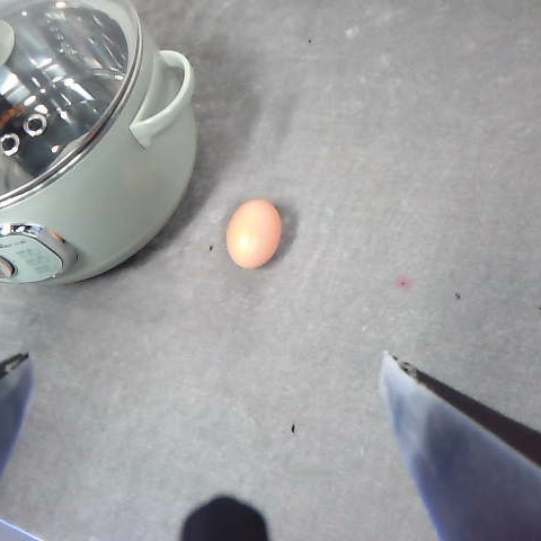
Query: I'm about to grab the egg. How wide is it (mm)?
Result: 44 mm
